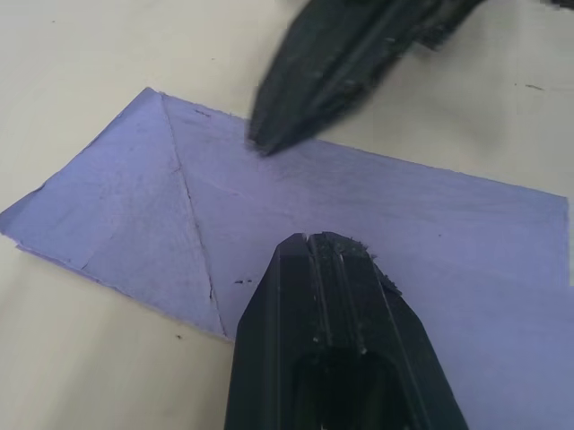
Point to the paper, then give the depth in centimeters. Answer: x=430, y=242, 9.8 centimeters
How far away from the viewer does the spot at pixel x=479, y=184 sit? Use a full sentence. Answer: From the viewpoint of this photo, the spot at pixel x=479, y=184 is 11.0 centimeters away.
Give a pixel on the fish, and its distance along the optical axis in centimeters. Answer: I don't see any fish in this image.
